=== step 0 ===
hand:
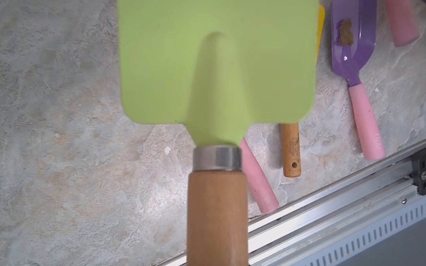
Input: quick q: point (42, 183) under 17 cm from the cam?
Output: no
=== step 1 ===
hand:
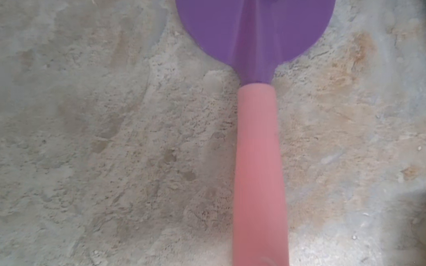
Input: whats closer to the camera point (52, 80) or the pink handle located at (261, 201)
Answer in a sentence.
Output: Looking at point (52, 80) and the pink handle located at (261, 201), the camera sits closer to the pink handle located at (261, 201).
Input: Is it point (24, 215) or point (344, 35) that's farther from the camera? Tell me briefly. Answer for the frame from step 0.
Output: For point (24, 215) versus point (344, 35), the deeper object is point (344, 35).
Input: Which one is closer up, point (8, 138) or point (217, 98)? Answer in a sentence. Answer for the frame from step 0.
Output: Between point (8, 138) and point (217, 98), the lens is nearest to point (217, 98).
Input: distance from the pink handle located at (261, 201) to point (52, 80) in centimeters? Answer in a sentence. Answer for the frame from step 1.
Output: Between the pink handle located at (261, 201) and point (52, 80), the distance is 10.9 cm.
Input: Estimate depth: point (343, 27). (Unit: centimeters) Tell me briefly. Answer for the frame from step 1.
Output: Along the camera's viewing axis, point (343, 27) is 12.7 cm out.
